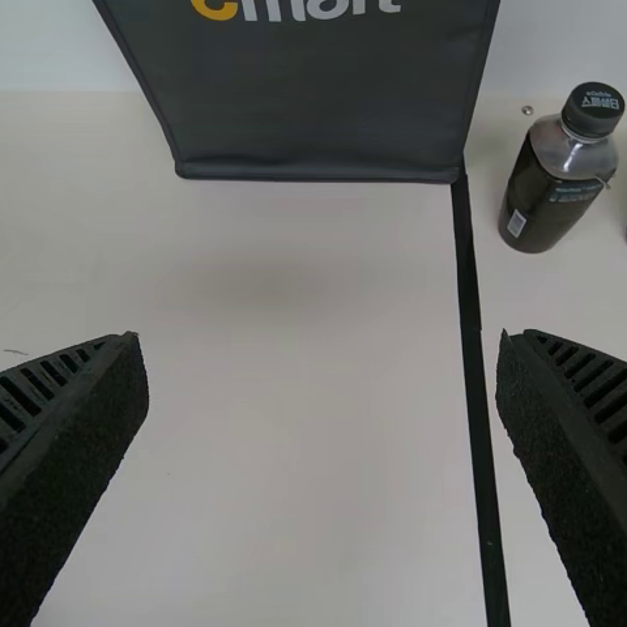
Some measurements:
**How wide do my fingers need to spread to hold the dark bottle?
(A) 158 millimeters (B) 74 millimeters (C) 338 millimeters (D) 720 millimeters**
(B)

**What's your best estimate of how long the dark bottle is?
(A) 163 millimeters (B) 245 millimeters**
(A)

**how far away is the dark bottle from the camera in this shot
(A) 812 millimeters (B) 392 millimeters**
(B)

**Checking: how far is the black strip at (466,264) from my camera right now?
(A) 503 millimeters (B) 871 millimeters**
(A)

